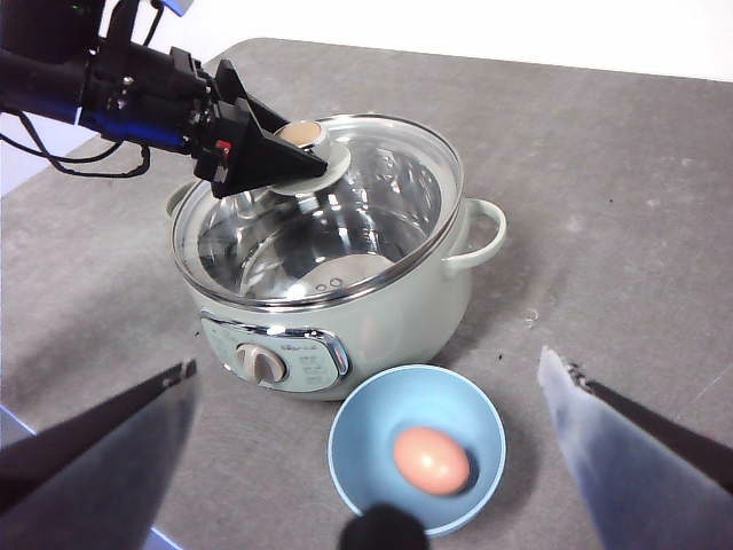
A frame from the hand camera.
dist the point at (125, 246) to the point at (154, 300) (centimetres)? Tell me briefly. roughly 11.8 centimeters
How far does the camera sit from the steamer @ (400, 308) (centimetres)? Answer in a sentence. Its depth is about 36.8 centimeters.
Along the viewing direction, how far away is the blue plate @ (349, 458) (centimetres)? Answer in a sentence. That's 37.2 centimeters.
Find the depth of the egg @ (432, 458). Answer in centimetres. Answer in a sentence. That's 35.9 centimeters.
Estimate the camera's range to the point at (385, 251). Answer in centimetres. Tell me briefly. Somewhere near 53.0 centimeters.
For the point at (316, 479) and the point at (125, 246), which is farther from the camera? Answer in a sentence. The point at (125, 246) is deeper.
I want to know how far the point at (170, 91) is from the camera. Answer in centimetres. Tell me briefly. 32.6 centimeters from the camera.
